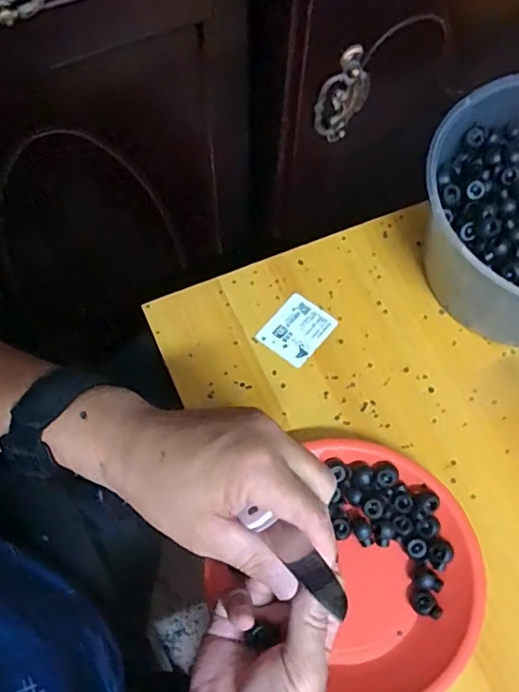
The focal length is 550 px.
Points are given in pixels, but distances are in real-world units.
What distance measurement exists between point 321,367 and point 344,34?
0.289m

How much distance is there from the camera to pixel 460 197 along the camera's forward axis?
477 millimetres

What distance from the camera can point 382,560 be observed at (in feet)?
1.342

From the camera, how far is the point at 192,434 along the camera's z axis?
292 millimetres

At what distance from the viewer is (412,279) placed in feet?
1.748

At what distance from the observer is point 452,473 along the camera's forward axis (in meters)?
0.443

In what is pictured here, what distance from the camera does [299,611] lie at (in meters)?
0.293

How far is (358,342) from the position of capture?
0.499 m

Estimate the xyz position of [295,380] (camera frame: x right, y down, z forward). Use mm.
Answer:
(30, 36, 482)

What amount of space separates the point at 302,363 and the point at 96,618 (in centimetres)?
27.8

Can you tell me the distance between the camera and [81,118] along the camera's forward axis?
50.0 centimetres

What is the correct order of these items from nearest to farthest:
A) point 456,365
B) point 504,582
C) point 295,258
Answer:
point 504,582, point 456,365, point 295,258

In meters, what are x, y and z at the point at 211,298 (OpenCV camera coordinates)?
(-0.044, -0.036, 0.518)

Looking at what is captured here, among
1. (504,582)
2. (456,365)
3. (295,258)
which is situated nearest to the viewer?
(504,582)

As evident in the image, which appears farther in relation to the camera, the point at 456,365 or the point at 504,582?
the point at 456,365

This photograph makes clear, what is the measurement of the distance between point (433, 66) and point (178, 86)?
256 millimetres

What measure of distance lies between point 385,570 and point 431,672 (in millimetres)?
77

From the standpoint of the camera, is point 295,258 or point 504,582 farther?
point 295,258

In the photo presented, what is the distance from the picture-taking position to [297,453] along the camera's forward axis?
0.975 feet

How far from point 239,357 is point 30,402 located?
0.221 meters

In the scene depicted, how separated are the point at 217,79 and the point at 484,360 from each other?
13.35 inches

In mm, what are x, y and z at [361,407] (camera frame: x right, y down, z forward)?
(86, 58, 470)
